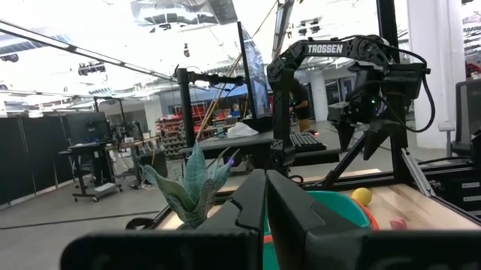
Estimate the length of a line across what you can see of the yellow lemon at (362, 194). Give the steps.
Actual size ≈ 4.7 cm
Edges: (355, 190), (370, 200)
Apparent size = sqrt((370 - 355)^2 + (200 - 190)^2) = 18 px
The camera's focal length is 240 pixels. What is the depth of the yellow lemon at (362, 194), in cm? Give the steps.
Depth = focal length * actual size / apparent size = 240 * 4.7 / 18 = 62.7 cm
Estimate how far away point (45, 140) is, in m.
4.245
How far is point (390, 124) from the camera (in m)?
0.541
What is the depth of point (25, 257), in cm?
229.6
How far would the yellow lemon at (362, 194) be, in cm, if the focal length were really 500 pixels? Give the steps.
Depth = focal length * actual size / apparent size = 500 * 4.7 / 18 = 130.6 cm
